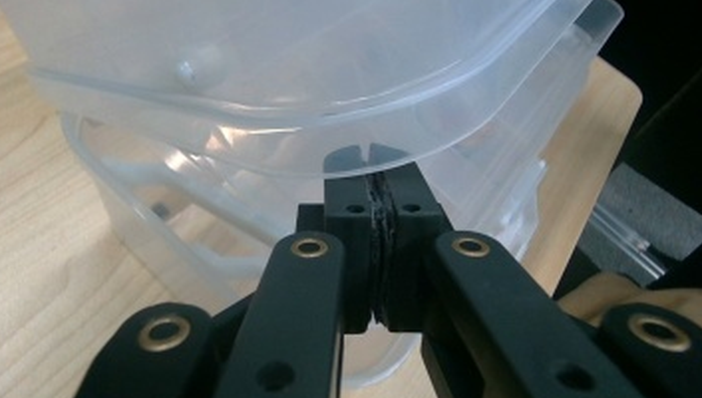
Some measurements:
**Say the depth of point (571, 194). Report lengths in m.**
approx. 0.405m

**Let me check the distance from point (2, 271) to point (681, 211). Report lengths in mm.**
approx. 1747mm

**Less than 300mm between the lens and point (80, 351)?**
yep

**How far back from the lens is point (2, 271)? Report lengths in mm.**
approx. 234mm

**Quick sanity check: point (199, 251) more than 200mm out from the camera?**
yep

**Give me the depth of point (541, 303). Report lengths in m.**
approx. 0.064m

